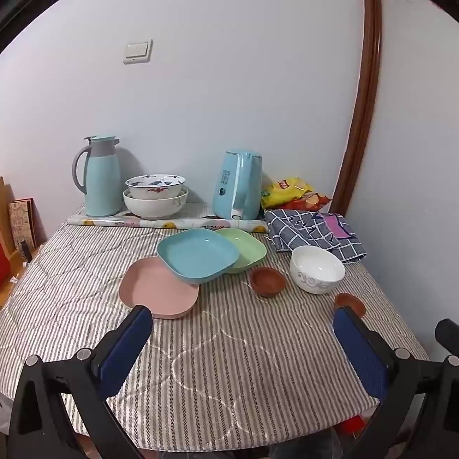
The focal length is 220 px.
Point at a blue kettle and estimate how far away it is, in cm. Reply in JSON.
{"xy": [236, 200], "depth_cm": 54.8}
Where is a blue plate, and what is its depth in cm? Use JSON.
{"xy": [197, 254], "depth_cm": 42.7}
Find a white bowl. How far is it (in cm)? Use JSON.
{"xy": [328, 271], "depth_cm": 45.3}
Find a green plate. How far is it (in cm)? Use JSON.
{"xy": [251, 249], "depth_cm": 51.2}
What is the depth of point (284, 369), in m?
0.284
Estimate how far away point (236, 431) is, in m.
0.196
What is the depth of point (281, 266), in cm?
49.8
